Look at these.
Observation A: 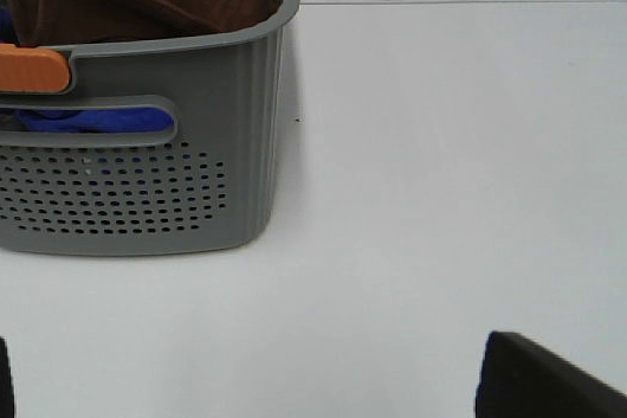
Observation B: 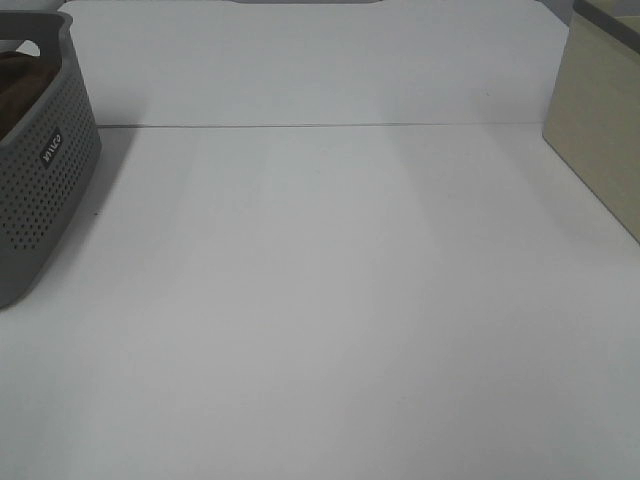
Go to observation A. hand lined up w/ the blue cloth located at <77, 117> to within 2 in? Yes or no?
No
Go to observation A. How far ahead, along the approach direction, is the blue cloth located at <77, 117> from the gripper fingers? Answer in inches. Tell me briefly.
Estimated 10.4 in.
